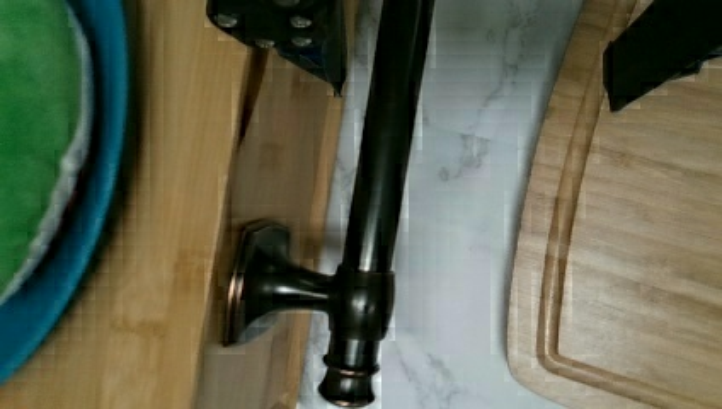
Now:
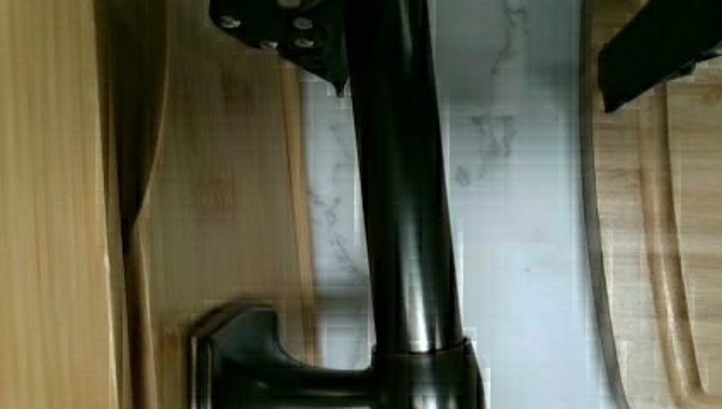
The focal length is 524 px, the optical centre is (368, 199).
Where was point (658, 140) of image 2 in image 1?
[575, 181]
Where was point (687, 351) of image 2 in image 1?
[555, 325]
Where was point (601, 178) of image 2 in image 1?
[530, 197]
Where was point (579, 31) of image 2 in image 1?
[550, 92]
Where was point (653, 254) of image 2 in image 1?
[550, 256]
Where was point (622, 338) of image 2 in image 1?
[515, 305]
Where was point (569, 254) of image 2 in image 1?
[501, 244]
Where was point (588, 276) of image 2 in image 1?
[509, 262]
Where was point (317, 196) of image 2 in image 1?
[340, 162]
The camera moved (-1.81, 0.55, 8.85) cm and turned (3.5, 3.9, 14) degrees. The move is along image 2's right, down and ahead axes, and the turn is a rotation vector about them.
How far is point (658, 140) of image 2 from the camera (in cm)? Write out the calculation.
Match in image 1: (575, 181)
Lens distortion: small
With the camera's turn undone = (575, 181) rotated by (-3.5, -3.9, -14) degrees = (528, 169)
Parallax in x = 528 − 658 = -130 px
Pixels from centre = 528 − 368 = 160 px
Depth = (focal length × move right − pixels from centre × move ahead) ÷ parallax = (524 × (-1.81) − 160 × 8.85) ÷ (-130) = (-948.44 − 1416) ÷ (-130) = -2364.44 ÷ (-130) = 18.2 cm
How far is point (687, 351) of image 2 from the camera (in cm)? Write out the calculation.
Match in image 1: (555, 325)
Lens distortion: small
With the camera's turn undone = (555, 325) rotated by (-3.5, -3.9, -14) degrees = (547, 311)
Parallax in x = 547 − 687 = -140 px
Pixels from centre = 547 − 368 = 179 px
Depth = (focal length × move right − pixels from centre × move ahead) ÷ parallax = (524 × (-1.81) − 179 × 8.85) ÷ (-140) = (-948.44 − 1584.15) ÷ (-140) = -2532.59 ÷ (-140) = 18.1 cm
